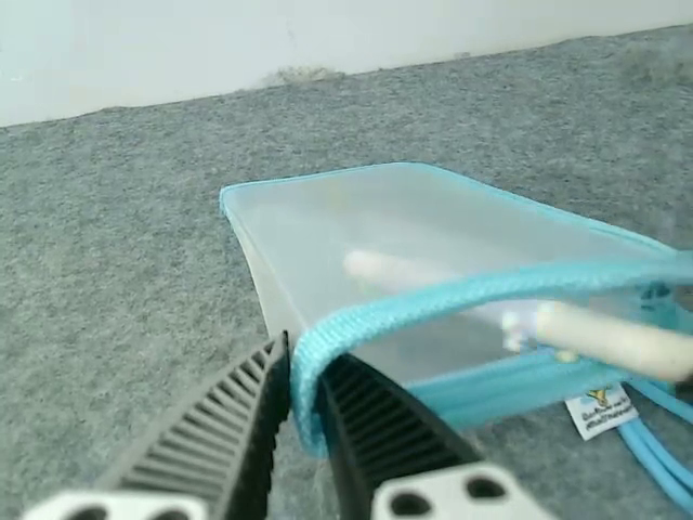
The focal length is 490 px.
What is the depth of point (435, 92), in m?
0.398
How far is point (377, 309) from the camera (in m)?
0.118
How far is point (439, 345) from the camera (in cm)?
20.8
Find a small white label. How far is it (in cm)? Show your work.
Pixel: (600, 408)
Edges: (574, 421), (628, 396)
Span in the image = √((628 - 574)² + (421 - 396)²) = 60 px
Real span ≈ 2.6 cm
Distance from the camera = focal length × real span / span in the image = 490 × 2.6 / 60 = 21.2 cm
